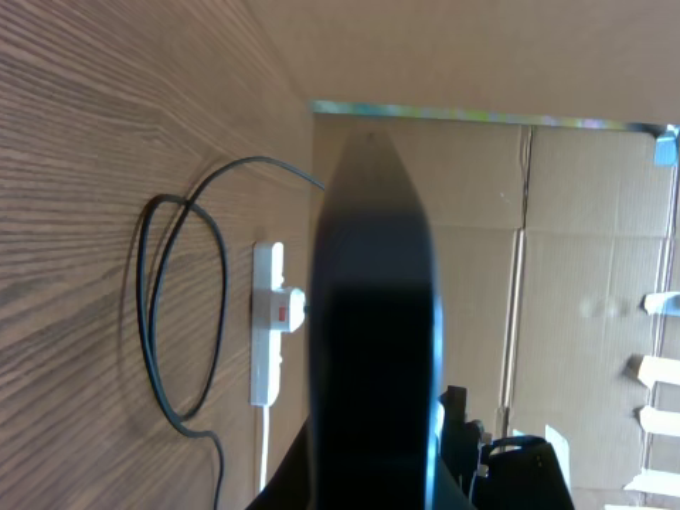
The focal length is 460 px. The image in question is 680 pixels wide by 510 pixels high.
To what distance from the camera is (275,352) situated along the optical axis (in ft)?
1.97

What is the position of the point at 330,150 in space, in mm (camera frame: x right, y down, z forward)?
(-17, -215, 956)

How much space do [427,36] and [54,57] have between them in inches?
17.88

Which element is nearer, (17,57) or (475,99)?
(17,57)

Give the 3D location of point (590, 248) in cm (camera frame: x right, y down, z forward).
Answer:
(52.0, -1.3, 92.1)

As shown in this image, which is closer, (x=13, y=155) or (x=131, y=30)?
(x=13, y=155)

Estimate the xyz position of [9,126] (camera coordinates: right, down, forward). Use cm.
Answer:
(-13.6, -5.3, 19.8)

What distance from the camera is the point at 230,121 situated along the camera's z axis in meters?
0.46

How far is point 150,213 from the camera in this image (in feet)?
1.02

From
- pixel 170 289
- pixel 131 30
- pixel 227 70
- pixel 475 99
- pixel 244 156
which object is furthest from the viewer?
pixel 475 99

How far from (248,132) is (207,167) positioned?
12.6 cm

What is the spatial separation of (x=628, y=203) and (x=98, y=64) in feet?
3.20

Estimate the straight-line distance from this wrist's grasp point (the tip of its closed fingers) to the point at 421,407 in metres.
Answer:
0.04

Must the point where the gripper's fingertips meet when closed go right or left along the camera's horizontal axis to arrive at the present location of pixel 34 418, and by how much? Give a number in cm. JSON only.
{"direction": "left", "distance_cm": 14.6}

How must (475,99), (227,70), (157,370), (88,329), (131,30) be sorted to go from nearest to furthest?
(88,329), (131,30), (157,370), (227,70), (475,99)

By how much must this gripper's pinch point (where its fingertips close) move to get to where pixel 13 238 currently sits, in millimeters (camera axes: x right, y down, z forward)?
(-143, -41, 108)

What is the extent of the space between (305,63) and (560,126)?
547 millimetres

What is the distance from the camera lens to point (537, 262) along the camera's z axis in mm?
934

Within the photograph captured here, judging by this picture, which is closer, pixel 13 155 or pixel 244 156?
pixel 13 155

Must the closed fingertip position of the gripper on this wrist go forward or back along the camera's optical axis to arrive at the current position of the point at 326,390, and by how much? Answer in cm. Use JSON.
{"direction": "back", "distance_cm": 3.8}

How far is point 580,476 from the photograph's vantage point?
96.1 cm

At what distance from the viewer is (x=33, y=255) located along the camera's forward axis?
21.4 centimetres

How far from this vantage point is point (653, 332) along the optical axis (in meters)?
0.92

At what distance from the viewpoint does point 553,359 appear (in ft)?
3.11

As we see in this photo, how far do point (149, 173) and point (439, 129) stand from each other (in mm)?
735

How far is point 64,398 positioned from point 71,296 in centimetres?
5.1

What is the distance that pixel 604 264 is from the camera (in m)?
0.92
